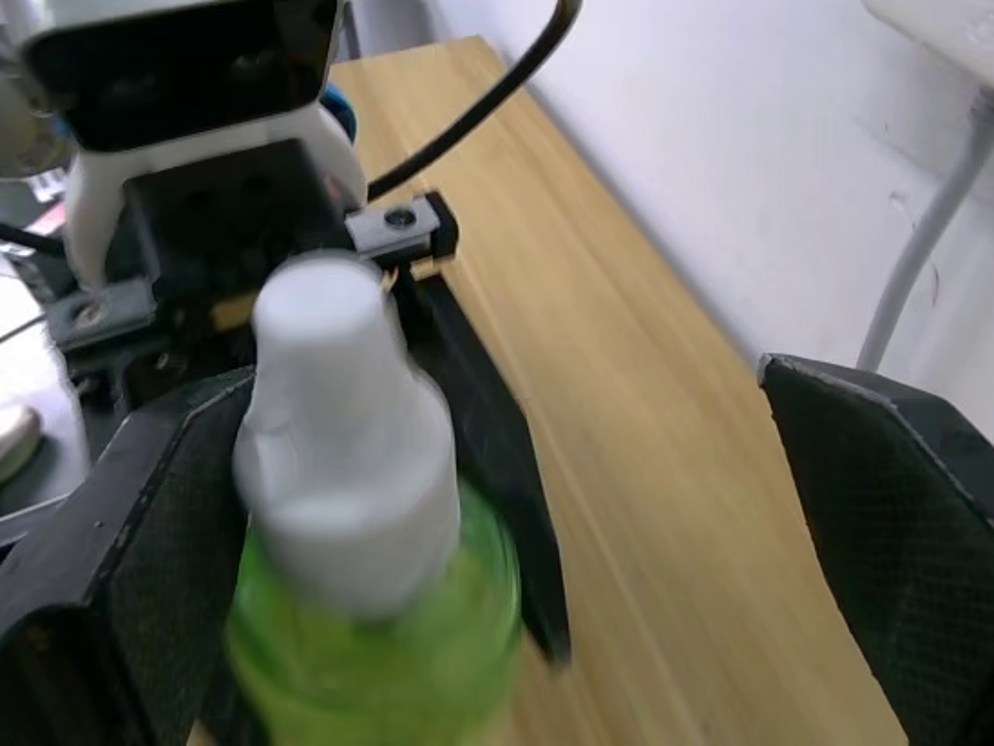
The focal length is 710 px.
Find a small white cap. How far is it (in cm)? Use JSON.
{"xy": [343, 460], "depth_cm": 7.3}
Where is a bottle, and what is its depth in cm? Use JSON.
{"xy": [372, 636], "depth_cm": 8.7}
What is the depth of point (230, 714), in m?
0.10
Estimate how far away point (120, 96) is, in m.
0.10
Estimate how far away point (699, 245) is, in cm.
35.8
